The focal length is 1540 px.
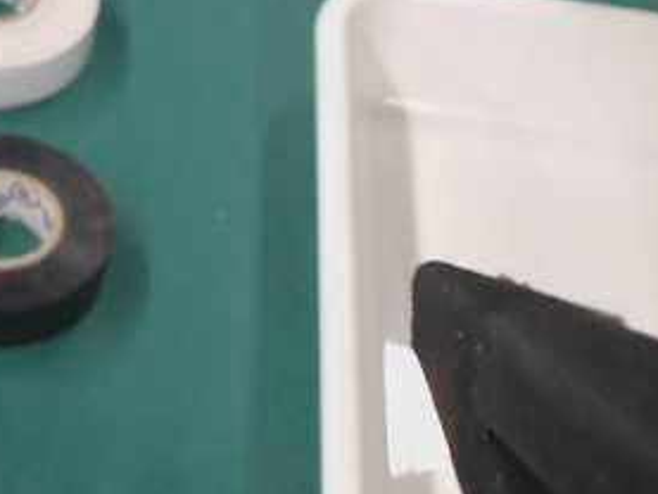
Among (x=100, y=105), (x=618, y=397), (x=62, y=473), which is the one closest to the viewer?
(x=618, y=397)

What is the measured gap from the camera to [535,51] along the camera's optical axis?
1.679 feet

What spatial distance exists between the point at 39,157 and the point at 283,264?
0.08m

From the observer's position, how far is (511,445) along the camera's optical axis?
126 mm

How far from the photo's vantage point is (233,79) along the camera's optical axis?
509 millimetres

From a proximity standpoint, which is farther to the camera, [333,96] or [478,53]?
[478,53]

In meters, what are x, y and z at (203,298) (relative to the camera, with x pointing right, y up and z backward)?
(-0.037, -0.015, -0.448)

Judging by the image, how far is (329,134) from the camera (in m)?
0.45

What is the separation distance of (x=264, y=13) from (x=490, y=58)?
0.263 ft

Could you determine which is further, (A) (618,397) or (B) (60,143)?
(B) (60,143)

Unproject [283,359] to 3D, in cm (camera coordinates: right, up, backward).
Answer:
(-1.3, -3.2, -44.1)

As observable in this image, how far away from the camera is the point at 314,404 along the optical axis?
43.4 centimetres

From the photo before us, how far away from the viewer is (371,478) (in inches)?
15.48

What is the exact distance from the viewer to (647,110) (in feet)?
1.74

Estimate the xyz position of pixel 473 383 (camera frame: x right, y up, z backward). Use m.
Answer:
(0.012, -0.012, -0.135)

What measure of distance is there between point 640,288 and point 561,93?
0.240ft

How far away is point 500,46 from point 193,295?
0.454 ft

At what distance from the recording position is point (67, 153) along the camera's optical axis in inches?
18.47

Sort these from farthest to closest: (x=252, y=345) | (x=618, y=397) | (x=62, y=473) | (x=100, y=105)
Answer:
(x=100, y=105) > (x=252, y=345) > (x=62, y=473) > (x=618, y=397)

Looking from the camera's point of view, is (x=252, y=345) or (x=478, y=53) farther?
(x=478, y=53)

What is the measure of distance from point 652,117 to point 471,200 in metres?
0.08

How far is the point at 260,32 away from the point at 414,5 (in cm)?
5.9

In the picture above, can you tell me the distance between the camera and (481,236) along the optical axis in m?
0.49
